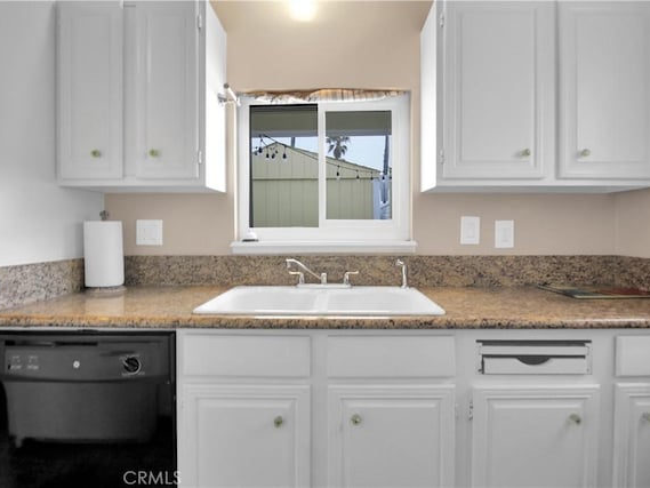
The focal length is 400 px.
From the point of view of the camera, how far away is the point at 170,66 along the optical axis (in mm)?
1615

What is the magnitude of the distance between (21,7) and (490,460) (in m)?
2.34

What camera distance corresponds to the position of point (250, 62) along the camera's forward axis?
196 cm

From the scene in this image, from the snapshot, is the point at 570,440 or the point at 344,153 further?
the point at 344,153

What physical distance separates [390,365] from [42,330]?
3.80 feet

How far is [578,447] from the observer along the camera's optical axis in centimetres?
132

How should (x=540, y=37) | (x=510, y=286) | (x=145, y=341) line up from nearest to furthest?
(x=145, y=341) < (x=540, y=37) < (x=510, y=286)

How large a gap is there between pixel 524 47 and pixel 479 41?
0.19 metres

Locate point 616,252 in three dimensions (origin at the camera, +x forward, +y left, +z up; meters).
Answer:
(1.98, -1.44, -0.04)

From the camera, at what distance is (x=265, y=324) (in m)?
1.27

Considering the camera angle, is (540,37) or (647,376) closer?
(647,376)

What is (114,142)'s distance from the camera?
163 cm

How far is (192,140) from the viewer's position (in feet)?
5.34

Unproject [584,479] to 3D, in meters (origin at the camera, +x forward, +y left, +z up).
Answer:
(1.33, -0.86, -0.78)

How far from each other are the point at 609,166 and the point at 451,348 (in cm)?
104

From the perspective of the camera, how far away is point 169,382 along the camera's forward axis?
128 cm

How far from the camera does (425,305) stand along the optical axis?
4.86ft

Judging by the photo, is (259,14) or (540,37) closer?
(540,37)

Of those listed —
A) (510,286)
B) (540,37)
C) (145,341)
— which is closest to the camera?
(145,341)

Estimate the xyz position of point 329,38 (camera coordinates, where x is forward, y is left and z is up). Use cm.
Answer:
(196, -2, 102)

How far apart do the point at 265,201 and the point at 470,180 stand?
3.35 ft

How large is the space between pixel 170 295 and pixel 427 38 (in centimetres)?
161

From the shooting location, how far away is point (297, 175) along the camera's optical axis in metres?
2.09
